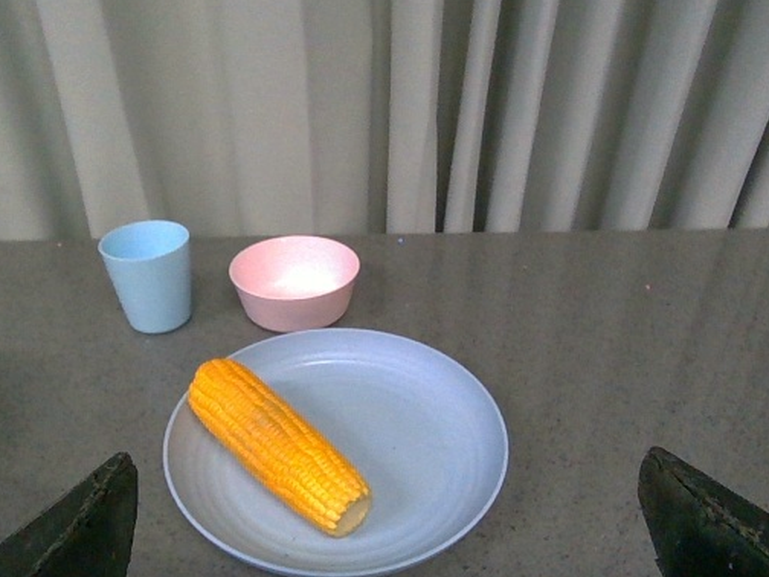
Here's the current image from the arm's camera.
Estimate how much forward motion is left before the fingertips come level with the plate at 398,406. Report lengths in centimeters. Something like 29.1 cm.
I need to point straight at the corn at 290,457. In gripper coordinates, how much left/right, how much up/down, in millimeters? You'd move 36 mm to the left and 178 mm down.
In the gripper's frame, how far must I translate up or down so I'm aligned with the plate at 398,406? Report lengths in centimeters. It's 20.8 cm down.
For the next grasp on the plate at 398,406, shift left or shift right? Easy: right.
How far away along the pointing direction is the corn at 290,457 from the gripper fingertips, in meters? I'd say 0.201 m.
